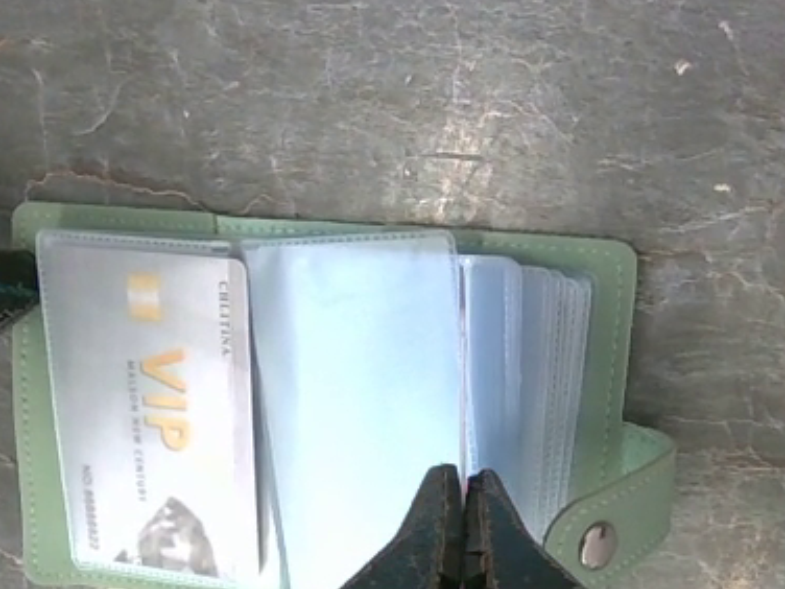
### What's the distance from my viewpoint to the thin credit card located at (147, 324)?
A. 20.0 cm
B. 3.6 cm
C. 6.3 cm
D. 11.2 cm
A

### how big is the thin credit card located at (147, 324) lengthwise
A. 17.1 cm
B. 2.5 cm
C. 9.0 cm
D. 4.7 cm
C

